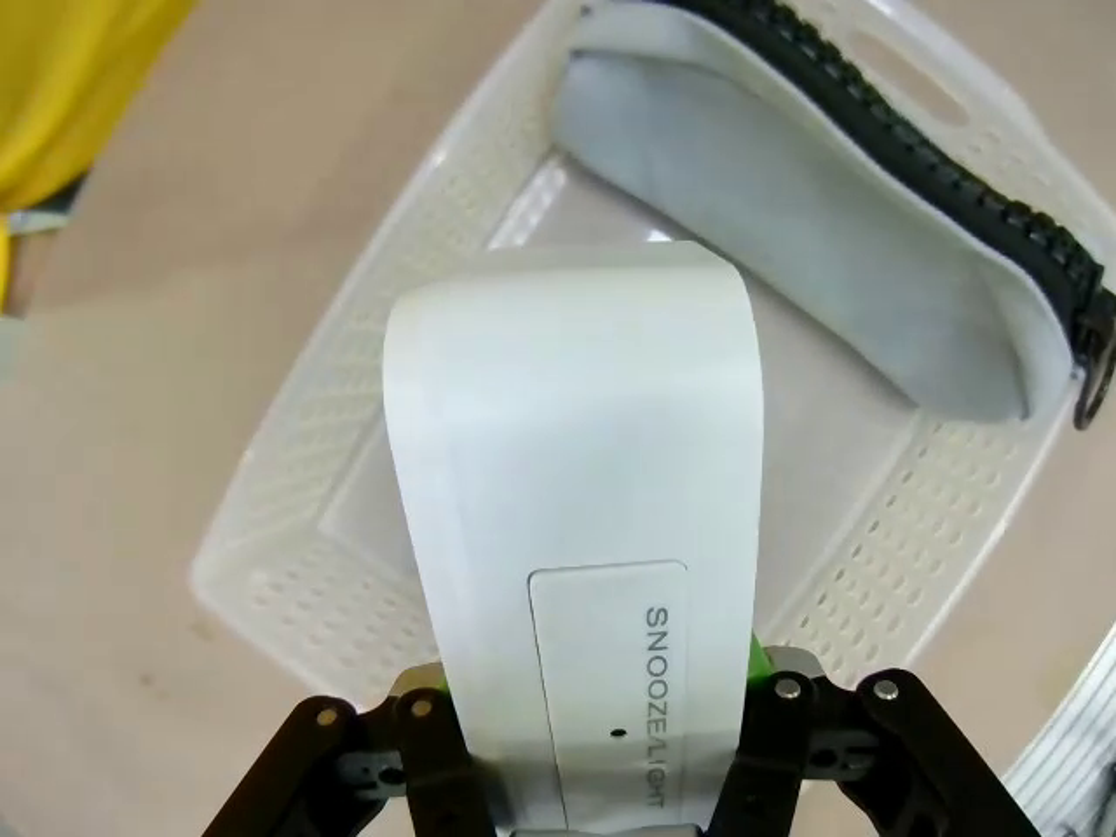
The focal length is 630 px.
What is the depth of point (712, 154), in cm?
17.8
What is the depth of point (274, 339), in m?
0.246
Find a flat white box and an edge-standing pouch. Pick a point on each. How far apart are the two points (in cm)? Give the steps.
Flat white box: at (576, 506), depth: about 7.7 cm
Edge-standing pouch: at (785, 264), depth: about 20.6 cm
Gap across the image: about 10.4 cm
Depth gap = 20.6 - 7.7 = 12.9 cm
Straight-line distance = sqrt(gap across the image^2 + depth gap^2) = sqrt(10.4^2 + 12.9^2) = 16.6 cm
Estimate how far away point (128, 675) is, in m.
0.268
